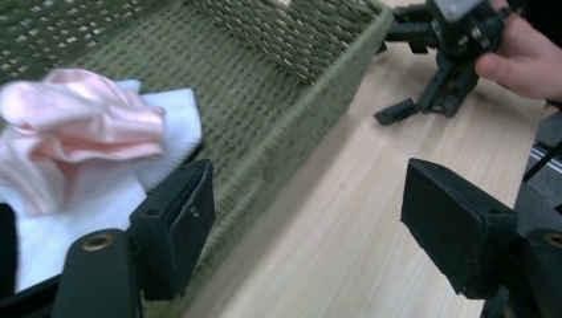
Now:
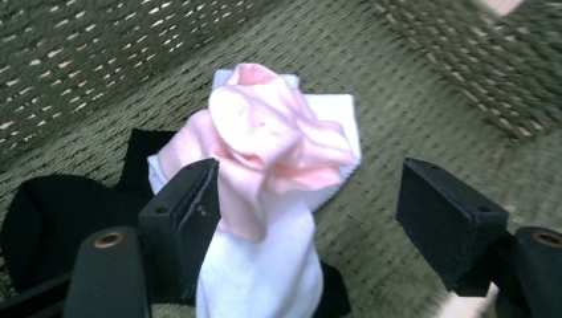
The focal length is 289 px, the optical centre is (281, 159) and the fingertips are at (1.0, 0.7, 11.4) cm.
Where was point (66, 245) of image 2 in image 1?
out of view
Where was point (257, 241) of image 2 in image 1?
[62, 210]
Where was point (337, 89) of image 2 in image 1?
[182, 87]
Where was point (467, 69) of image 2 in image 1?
[288, 54]
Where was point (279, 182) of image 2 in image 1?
[76, 151]
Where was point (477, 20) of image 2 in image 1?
[277, 13]
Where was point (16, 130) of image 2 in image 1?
out of view
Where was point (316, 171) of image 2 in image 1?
[134, 146]
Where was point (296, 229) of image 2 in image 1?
[124, 200]
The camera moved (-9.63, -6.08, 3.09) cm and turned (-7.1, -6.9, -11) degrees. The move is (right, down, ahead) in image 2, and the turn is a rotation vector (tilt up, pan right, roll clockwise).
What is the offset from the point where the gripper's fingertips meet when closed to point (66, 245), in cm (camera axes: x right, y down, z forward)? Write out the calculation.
Match in image 1: out of view, so can't triangulate
Depth ~ 18.6 cm
Right of the camera ~ -14.0 cm
Down from the camera ~ 5.7 cm
Offset = (right, down, depth) - fingertips = (-14.0, 5.7, 18.6) - (1.0, 0.7, 11.4) = (-15.0, 5.0, 7.2) cm
Would the fingertips close on that exact spot? no
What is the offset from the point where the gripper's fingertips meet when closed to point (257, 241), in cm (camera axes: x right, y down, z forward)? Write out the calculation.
Match in image 1: (62, 210)
Lens distortion: small
Corrected for the turn = (62, 210) rotated by (7.1, 6.9, 11) degrees = (111, 135)
Shift in x = 111 - 257 = -146 px
Pixels from centre = 111 - 281 = -170 px
Depth = (focal length * move right - pixels from centre * move ahead) / shift = (289 * (-9.63) - (-170) * 3.09) / (-146) = (-2783.07 - (-525.3)) / (-146) = -2257.77 / (-146) = 15.5 cm
Right of the camera = (x - centre x) * depth / focal length = (257 - 281) * 15.5 / 289 = -1.3 cm
Down from the camera = (y - centre y) * depth / focal length = (241 - 159) * 15.5 / 289 = 4.4 cm
Offset = (right, down, depth) - fingertips = (-1.3, 4.4, 15.5) - (1.0, 0.7, 11.4) = (-2.3, 3.7, 4.1) cm
Would the fingertips close on that exact spot? no
